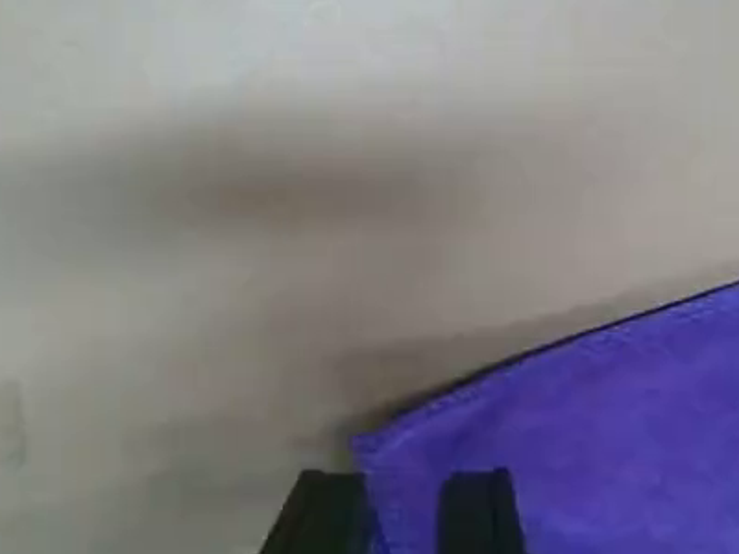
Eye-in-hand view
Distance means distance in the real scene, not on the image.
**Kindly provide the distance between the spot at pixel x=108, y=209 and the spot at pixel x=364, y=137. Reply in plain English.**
Around 6.6 cm.

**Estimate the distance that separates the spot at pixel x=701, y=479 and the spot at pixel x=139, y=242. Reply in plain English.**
My estimate is 17.8 cm.

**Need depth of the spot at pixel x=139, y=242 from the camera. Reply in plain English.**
Estimated at 18.7 cm.

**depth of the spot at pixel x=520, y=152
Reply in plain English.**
18.5 cm, roughly.

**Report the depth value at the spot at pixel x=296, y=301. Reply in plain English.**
19.3 cm, roughly.

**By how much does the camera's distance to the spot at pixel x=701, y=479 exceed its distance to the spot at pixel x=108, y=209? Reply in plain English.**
The gap is 2.8 cm.

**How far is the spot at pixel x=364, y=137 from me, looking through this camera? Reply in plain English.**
Around 18.2 cm.

